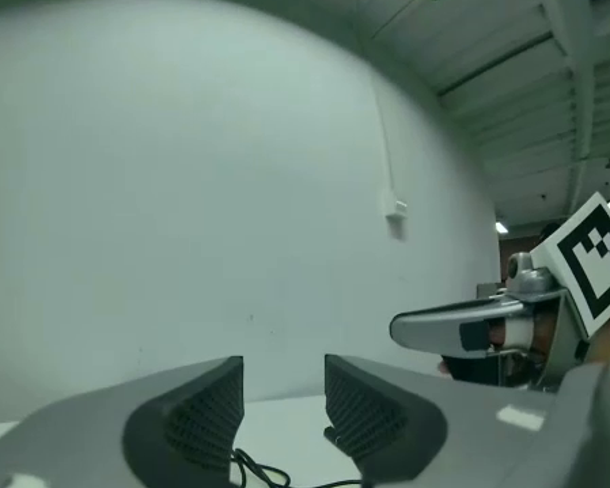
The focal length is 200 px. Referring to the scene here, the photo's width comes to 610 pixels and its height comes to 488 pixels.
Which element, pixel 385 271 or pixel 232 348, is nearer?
pixel 232 348

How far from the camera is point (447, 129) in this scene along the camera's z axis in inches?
52.46

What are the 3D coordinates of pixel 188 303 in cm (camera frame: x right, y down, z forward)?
(-24.6, 12.6, 38.1)

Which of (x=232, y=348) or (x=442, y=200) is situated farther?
(x=442, y=200)

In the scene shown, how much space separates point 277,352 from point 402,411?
0.48 m

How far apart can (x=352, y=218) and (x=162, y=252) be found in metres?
0.53

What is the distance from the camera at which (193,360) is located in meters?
0.36

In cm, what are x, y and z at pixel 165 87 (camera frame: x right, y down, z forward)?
(-35.9, -42.4, 40.0)

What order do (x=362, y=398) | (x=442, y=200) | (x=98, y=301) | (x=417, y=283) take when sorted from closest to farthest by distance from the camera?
(x=362, y=398) → (x=98, y=301) → (x=417, y=283) → (x=442, y=200)

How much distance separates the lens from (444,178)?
109.3 centimetres

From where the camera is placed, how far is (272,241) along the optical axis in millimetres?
499

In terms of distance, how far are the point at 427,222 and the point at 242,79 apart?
92.6 centimetres

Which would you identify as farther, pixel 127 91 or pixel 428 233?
pixel 428 233

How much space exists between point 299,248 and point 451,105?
199.6cm

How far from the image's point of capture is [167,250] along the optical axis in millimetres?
376

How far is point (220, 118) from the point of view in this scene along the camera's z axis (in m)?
0.47

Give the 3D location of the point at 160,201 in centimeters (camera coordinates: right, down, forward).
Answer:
(-30.9, -9.5, 38.0)

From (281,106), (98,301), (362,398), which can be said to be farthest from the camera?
(281,106)

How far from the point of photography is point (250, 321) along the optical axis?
0.44m

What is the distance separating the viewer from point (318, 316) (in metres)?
0.53

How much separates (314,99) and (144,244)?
68.8 cm

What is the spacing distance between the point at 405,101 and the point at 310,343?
1339 millimetres

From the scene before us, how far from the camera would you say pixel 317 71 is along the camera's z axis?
26.84 inches
